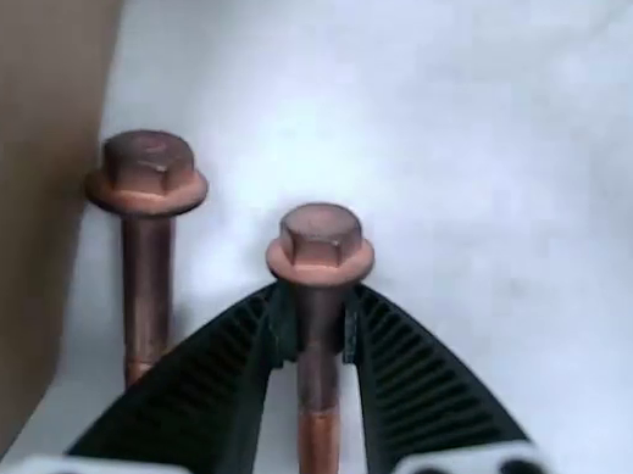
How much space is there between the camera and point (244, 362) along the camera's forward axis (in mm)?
105

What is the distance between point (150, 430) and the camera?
0.09 meters

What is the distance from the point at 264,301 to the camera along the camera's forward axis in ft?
0.40

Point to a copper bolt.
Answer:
(320, 247)

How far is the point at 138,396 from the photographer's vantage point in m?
0.10

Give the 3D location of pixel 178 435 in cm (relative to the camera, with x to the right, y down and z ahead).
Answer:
(-2.2, 3.1, 8.9)

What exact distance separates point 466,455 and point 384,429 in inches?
0.58

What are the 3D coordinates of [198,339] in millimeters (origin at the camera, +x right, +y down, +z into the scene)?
(-23, 20, 111)

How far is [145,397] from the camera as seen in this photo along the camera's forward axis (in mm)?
96

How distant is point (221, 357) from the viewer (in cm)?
10.6

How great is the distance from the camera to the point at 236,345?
0.360ft

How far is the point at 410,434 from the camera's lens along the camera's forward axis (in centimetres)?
8.7
